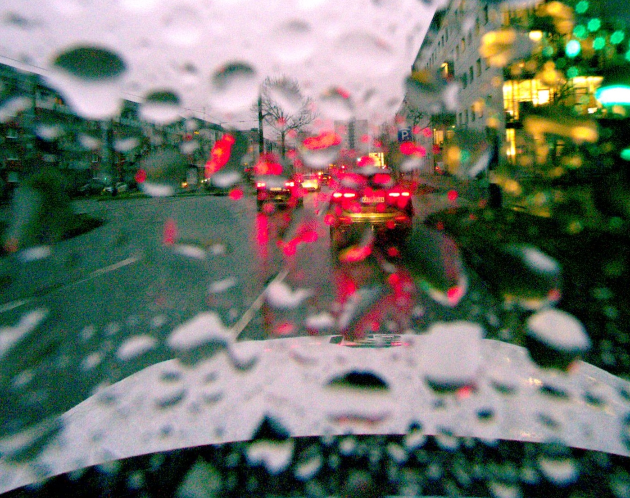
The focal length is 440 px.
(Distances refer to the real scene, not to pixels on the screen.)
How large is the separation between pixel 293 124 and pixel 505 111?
20.4 metres

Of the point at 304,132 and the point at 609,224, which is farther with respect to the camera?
the point at 304,132

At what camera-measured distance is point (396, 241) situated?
8.79m

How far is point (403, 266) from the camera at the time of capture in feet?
29.0

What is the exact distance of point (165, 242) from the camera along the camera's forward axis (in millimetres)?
10519

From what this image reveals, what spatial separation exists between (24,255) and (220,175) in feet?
162

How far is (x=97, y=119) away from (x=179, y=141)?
34063 millimetres

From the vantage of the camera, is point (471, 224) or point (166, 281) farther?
point (471, 224)

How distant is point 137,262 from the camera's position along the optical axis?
27.2ft

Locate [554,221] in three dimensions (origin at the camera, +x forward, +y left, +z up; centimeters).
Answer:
(955, -550, 59)

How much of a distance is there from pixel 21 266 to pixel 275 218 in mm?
11643

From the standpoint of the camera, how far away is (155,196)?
1347 inches

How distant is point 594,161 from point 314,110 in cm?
2568

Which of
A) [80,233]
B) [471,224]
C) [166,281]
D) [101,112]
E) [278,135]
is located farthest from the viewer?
[101,112]

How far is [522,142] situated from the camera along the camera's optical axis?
1156 inches

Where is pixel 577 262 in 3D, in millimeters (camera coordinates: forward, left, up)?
(5477, -3426, -184)

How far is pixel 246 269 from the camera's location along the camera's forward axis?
7.32m

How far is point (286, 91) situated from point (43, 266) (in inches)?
1452

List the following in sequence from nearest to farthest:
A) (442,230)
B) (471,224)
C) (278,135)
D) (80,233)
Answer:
1. (442,230)
2. (471,224)
3. (80,233)
4. (278,135)

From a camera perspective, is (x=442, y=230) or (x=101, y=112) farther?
(x=101, y=112)

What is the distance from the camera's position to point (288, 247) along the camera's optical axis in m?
9.11

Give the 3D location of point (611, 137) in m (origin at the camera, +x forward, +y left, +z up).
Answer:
(28.44, -21.23, 7.70)

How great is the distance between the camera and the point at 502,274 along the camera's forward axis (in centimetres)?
566
